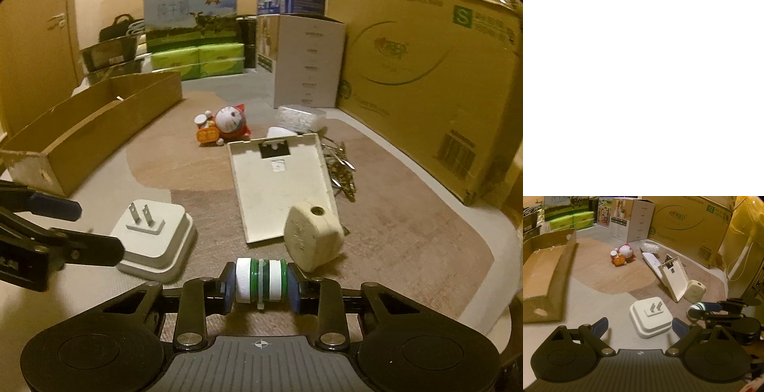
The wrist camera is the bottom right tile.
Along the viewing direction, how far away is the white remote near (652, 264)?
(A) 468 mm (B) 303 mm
B
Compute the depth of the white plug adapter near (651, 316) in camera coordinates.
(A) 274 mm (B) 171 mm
B
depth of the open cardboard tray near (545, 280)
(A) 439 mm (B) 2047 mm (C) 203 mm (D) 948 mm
C
